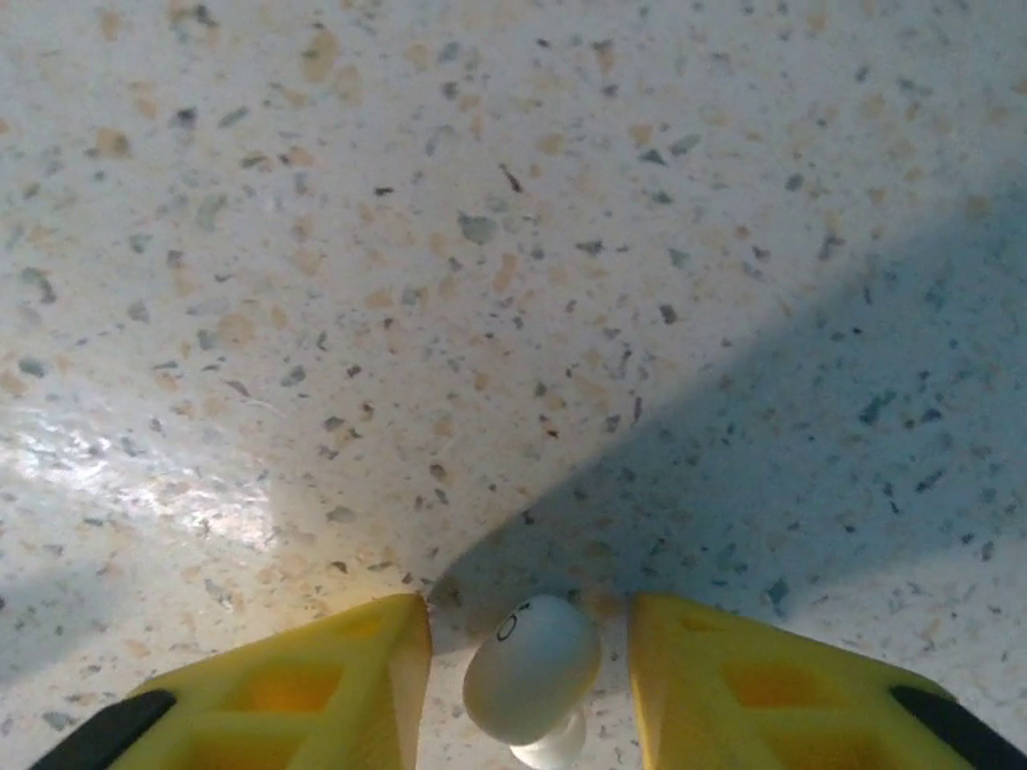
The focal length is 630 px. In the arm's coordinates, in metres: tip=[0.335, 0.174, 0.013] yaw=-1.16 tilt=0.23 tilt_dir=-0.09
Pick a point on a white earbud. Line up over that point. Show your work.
White earbud: at (531, 658)
Going straight down, the gripper lands at: (525, 624)
Gap right in the image ≈ 0.000 m
Gap up in the image ≈ 0.000 m
Image right, in the arm's axes = (cos(yaw), sin(yaw)) = (cos(-1.16), sin(-1.16)) = (0.399, -0.917)
Image up, in the arm's axes = (-sin(yaw), cos(yaw)) = (0.917, 0.399)
Move = gap right × image right + gap up × image up = 0.000 × (0.399, -0.917) + 0.000 × (0.917, 0.399) = (0.000, 0.000) m
Goal = tip + move = (0.335, 0.174) + (0.000, 0.000) = (0.335, 0.174) m
Length of the move = √(0.000² + 0.000²) = 0.000 m
Already lined up (within 0.02 m)? 0.000 < 0.02, so yes
